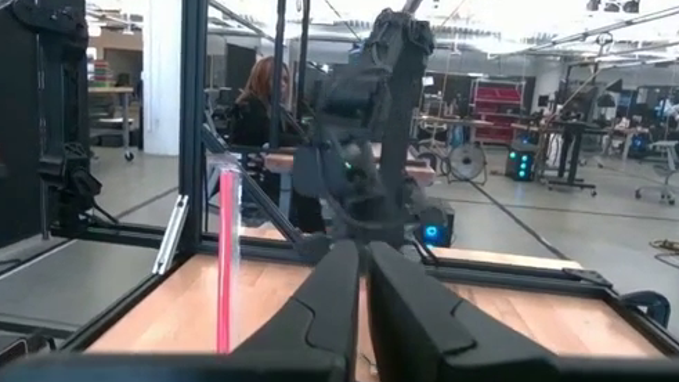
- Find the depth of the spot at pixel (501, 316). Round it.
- 0.7 metres
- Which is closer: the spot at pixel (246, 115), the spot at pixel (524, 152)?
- the spot at pixel (246, 115)
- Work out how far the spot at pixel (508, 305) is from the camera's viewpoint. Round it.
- 0.7 metres
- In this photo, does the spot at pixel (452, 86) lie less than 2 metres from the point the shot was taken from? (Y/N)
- N
